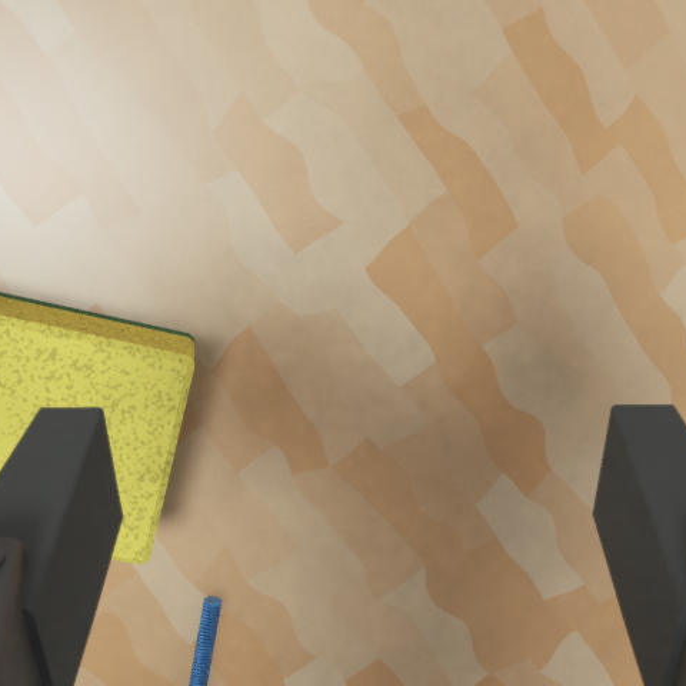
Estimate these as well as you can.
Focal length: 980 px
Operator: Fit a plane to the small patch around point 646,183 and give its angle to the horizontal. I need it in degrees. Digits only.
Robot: 0
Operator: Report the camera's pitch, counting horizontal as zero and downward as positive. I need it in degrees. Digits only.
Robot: 76
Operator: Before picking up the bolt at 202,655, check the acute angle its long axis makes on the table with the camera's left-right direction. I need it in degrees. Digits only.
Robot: 79
